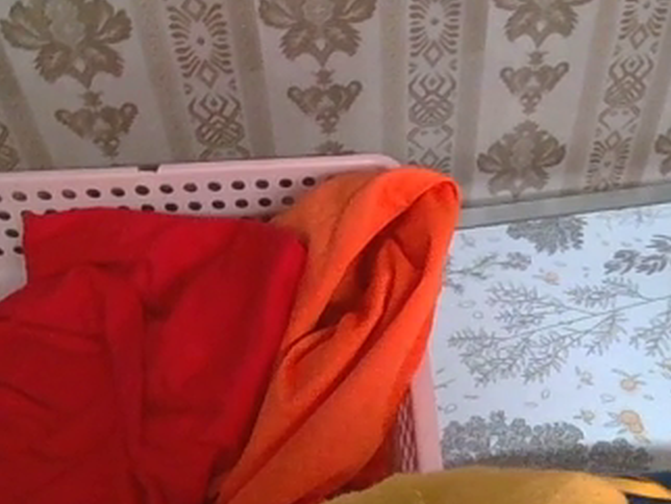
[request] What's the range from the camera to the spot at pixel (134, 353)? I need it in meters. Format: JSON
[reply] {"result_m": 0.459}
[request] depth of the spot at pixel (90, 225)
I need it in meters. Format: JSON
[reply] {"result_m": 0.524}
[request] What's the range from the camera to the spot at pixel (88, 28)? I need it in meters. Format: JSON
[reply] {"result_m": 0.489}
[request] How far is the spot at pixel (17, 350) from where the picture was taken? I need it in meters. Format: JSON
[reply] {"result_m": 0.492}
